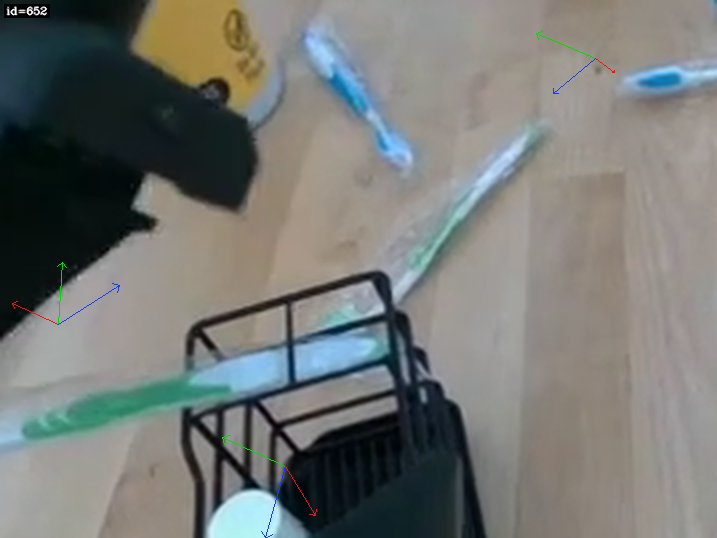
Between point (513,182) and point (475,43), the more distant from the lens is point (475,43).
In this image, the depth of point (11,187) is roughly 21.6 centimeters.
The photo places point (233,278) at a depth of 48.2 centimeters.
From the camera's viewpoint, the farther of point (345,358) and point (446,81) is point (446,81).
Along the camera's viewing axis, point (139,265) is 51.7 centimeters out.
